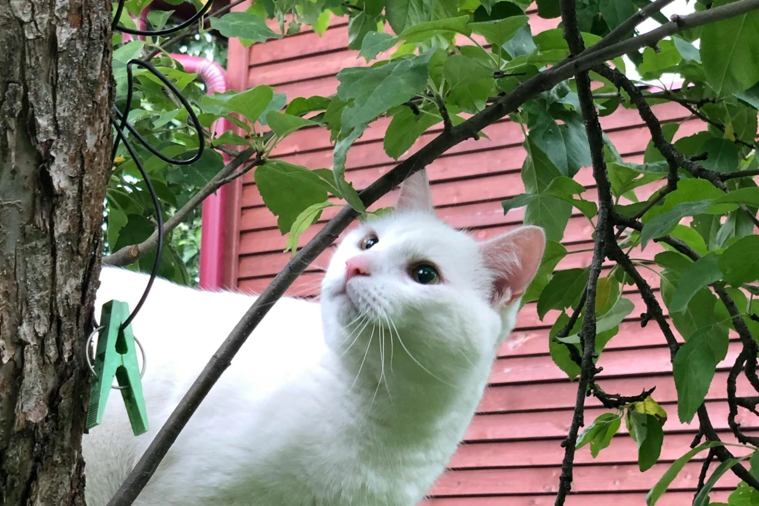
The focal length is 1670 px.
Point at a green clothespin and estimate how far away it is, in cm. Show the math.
Location: (116, 368)
Opposite edges: (112, 302), (134, 432)
Apparent size = √((134 − 112)² + (432 − 302)²) = 132 px
Actual size ≈ 7.2 cm
Distance = focal length × actual size / apparent size = 1670 × 7.2 / 132 = 91.1 cm
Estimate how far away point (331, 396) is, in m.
1.18
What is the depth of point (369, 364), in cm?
119.0
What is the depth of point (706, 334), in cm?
94.4
